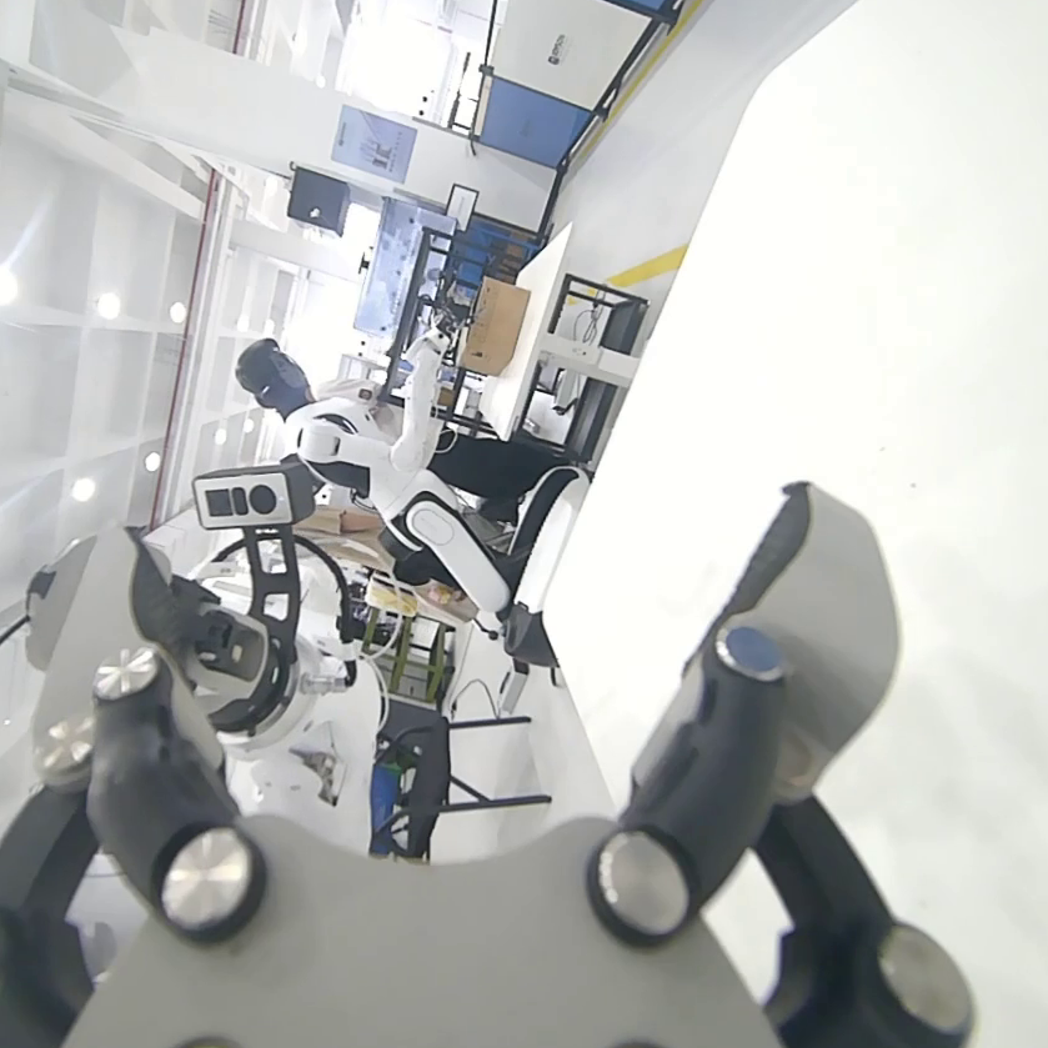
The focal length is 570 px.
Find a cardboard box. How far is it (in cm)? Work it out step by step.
Position in the image: (501, 304)
Edges: (481, 374), (508, 284)
Size in pixels = sqrt((508 - 481)^2 + (374 - 284)^2) = 94 px
Actual size: about 29.1 cm
Distance = focal length * actual size / size in pixels = 570 * 29.1 / 94 = 176.5 cm
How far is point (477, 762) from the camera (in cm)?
328.6
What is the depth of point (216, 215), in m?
5.644
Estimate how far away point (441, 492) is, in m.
1.959
